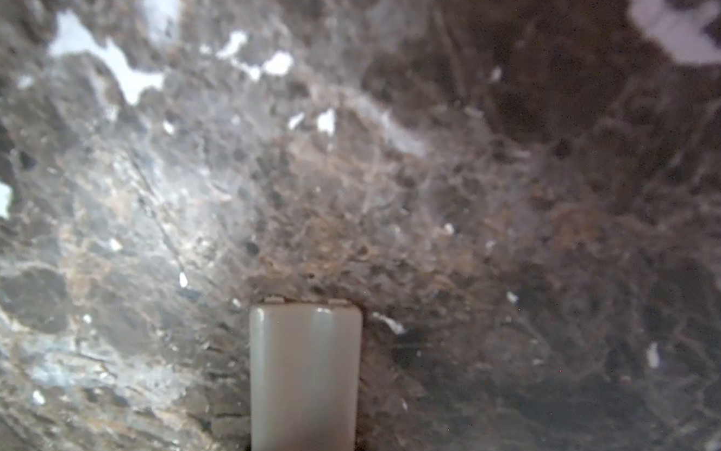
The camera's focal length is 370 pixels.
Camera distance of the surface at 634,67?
~7.2 cm
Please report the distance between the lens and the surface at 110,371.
~7.5 cm
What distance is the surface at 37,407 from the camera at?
~7.6 cm
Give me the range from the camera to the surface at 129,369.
~7.6 cm
